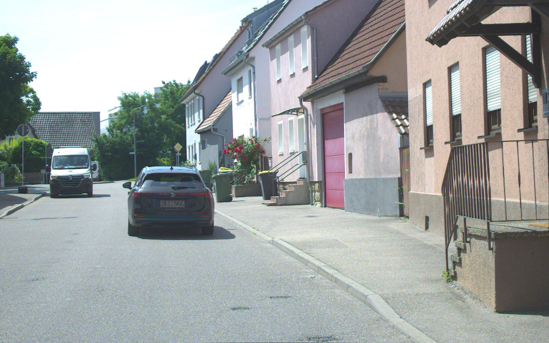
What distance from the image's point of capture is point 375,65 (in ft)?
79.6

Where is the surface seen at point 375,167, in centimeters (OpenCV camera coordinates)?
(262, -2, 2507)

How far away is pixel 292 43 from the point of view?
34.6 metres

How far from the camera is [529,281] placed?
29.3 ft

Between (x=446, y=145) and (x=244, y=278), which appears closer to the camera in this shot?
(x=244, y=278)

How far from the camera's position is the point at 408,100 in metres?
24.0

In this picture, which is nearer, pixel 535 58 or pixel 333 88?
pixel 535 58

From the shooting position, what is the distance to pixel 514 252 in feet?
29.3

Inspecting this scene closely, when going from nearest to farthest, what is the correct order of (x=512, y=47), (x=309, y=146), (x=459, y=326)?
(x=459, y=326), (x=512, y=47), (x=309, y=146)

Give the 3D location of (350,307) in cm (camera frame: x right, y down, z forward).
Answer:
(80, 141, 998)

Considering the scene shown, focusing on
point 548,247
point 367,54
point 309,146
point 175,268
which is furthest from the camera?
point 309,146

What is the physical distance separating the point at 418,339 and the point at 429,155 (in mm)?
10920

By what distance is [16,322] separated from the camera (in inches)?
362

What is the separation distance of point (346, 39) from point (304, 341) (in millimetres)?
23182

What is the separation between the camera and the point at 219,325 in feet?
28.7

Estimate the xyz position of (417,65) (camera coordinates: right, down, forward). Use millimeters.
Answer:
(2943, -2069, 19895)

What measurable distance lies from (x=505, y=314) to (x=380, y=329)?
4.12ft

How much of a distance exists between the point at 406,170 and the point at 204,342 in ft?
50.0

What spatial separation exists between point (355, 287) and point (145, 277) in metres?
2.99

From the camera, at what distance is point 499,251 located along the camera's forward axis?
8.99m

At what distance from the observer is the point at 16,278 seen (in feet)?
43.1

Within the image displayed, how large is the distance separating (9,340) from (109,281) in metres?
4.04

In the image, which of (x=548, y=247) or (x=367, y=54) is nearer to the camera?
(x=548, y=247)
